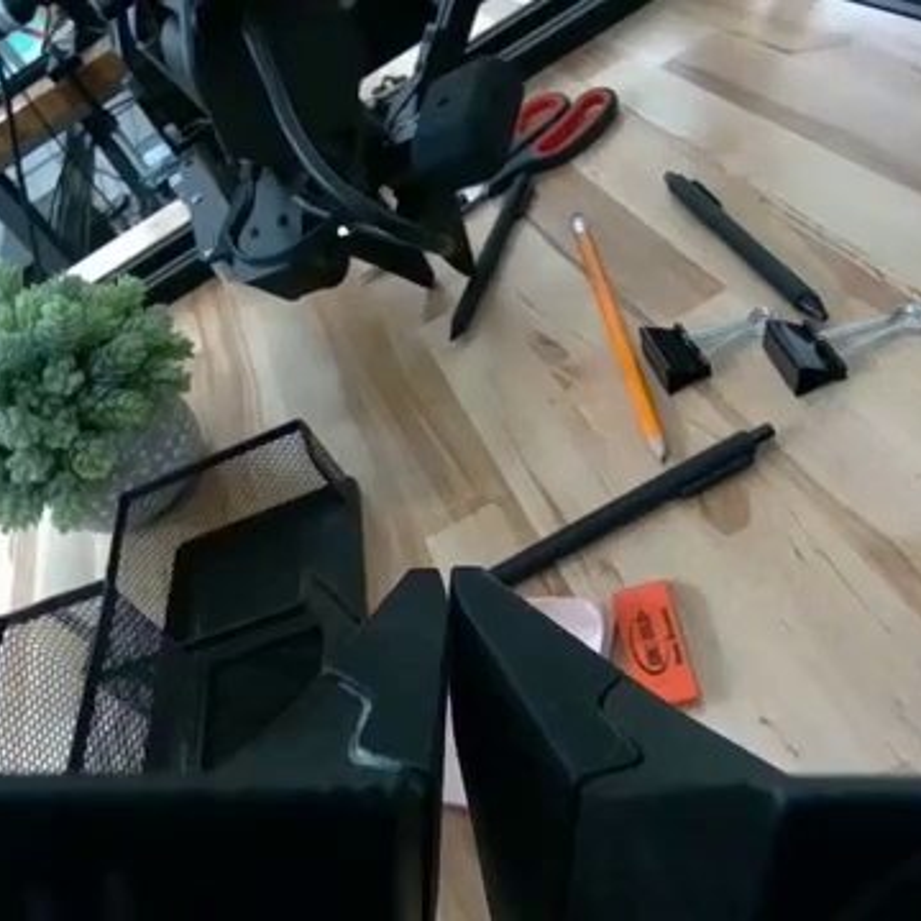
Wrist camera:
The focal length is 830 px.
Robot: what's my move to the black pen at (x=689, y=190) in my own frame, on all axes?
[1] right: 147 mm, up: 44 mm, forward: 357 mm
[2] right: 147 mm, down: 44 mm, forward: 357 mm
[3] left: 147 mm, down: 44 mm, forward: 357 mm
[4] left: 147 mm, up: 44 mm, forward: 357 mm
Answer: [1] right: 147 mm, up: 44 mm, forward: 357 mm
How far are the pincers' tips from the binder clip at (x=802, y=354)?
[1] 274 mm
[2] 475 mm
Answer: [1] 274 mm
